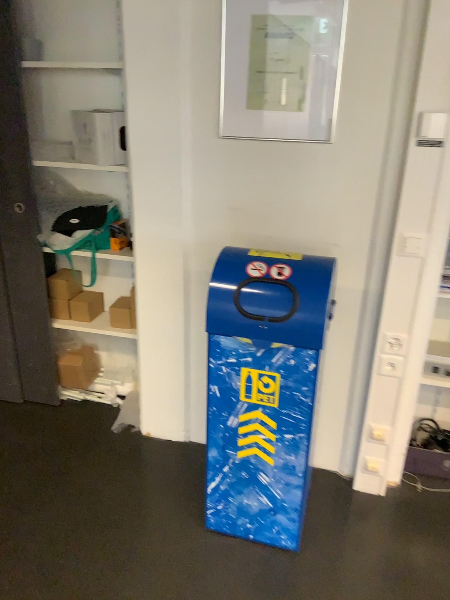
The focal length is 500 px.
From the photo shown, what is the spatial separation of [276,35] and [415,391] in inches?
57.2

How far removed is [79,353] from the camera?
8.81 feet

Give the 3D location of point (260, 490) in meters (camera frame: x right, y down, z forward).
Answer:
(0.13, 0.70, 1.78)

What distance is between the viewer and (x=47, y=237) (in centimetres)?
234

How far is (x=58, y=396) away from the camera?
2678 mm

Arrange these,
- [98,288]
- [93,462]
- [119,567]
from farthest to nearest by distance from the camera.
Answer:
1. [98,288]
2. [93,462]
3. [119,567]

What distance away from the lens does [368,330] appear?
1.95 metres

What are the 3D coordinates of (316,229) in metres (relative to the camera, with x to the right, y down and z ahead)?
(0.35, -0.24, 1.88)

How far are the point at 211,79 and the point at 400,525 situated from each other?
1.85 meters

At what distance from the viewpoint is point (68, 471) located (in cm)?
219

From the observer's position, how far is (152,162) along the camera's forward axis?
6.34ft

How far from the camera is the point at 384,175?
5.73 feet

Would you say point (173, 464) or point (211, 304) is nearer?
point (211, 304)

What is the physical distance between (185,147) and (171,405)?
116 centimetres

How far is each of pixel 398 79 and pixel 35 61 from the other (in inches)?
63.6

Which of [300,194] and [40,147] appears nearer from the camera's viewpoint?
[300,194]

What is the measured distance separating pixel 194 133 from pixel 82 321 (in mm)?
1163

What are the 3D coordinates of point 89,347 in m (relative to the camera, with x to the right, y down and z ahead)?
(-0.74, 0.29, 2.74)

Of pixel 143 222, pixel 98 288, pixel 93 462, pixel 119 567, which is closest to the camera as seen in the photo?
pixel 119 567

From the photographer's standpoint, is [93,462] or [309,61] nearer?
[309,61]

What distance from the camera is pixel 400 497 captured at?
2115mm

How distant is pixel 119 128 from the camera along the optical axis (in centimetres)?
221

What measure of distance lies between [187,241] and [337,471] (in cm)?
120
